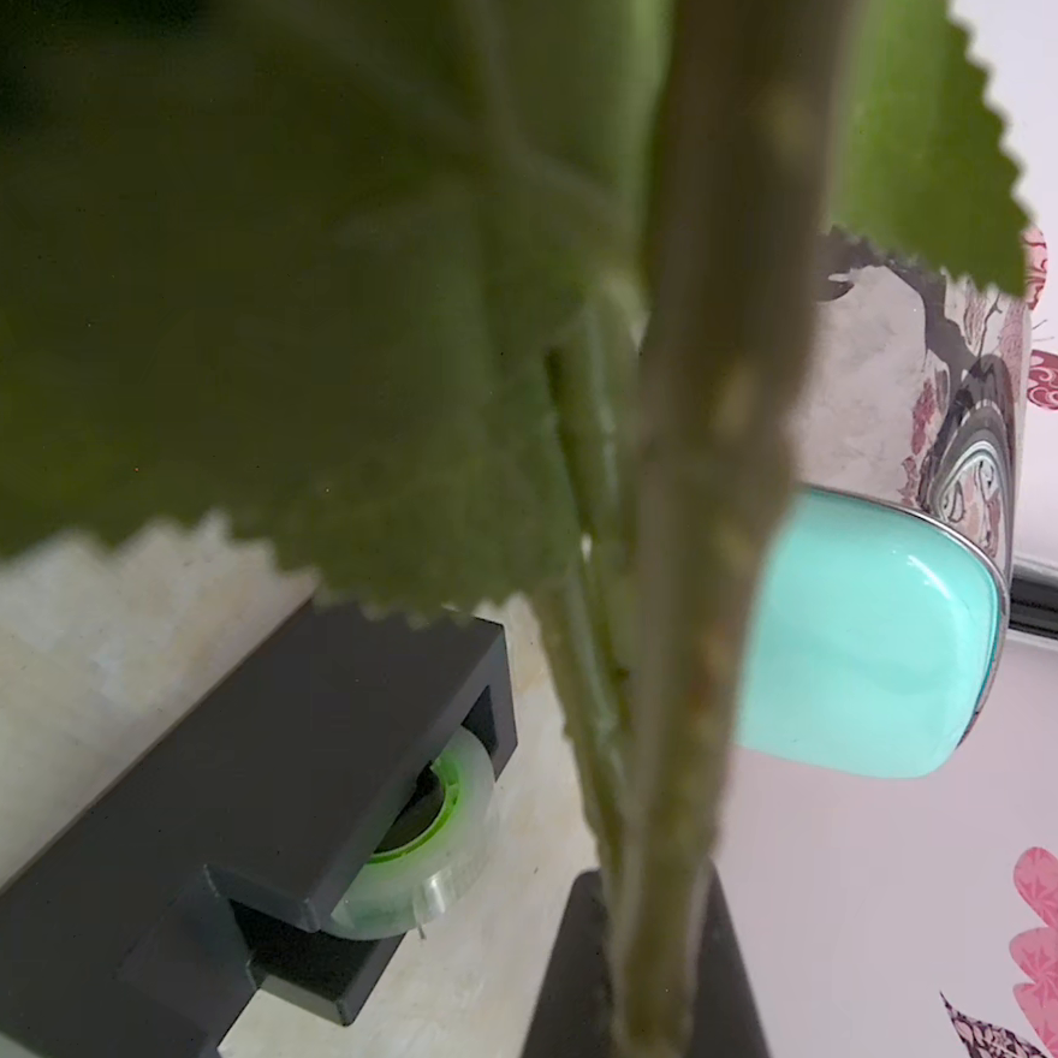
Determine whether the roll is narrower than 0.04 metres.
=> yep
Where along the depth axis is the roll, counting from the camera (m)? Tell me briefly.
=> 0.180 metres, roughly.
